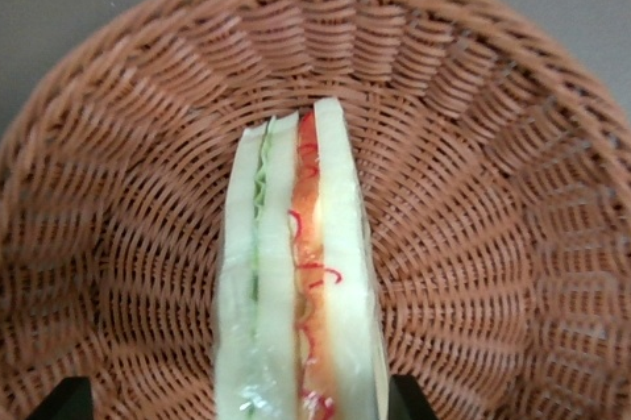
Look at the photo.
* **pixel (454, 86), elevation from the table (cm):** 3
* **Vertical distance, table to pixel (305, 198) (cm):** 6
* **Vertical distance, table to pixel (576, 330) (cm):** 3
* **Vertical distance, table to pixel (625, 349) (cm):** 5
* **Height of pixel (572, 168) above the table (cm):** 4
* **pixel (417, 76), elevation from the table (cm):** 3
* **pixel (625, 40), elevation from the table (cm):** 0
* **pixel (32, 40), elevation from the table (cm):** 0
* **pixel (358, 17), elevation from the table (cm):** 4
